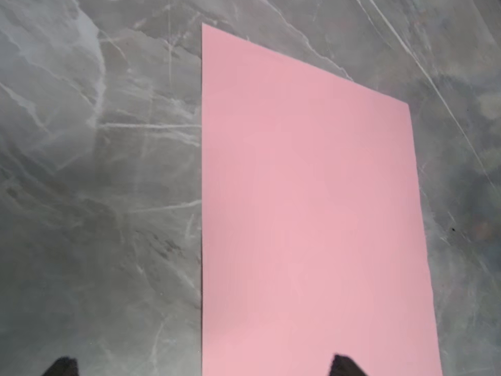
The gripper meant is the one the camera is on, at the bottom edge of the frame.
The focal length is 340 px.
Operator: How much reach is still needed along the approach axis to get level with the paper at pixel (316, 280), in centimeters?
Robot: About 9.9 cm
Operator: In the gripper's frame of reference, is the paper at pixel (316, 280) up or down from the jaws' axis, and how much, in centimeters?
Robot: Down by 6.0 cm
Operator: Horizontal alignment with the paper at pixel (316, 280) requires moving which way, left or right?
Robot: Right
